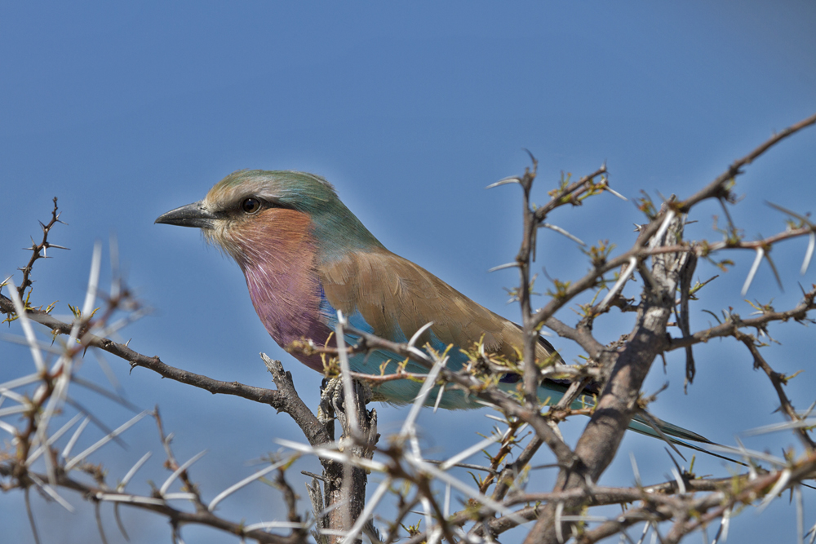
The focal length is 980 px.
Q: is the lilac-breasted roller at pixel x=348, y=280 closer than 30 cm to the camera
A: No.
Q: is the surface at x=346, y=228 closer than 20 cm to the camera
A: No.
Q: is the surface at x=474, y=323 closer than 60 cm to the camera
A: Yes.
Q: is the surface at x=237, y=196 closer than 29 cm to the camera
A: No.
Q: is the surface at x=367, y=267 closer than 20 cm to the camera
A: No.
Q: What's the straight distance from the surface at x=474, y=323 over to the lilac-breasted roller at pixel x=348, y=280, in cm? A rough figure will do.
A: The actual distance between the surface at x=474, y=323 and the lilac-breasted roller at pixel x=348, y=280 is close to 6 cm.
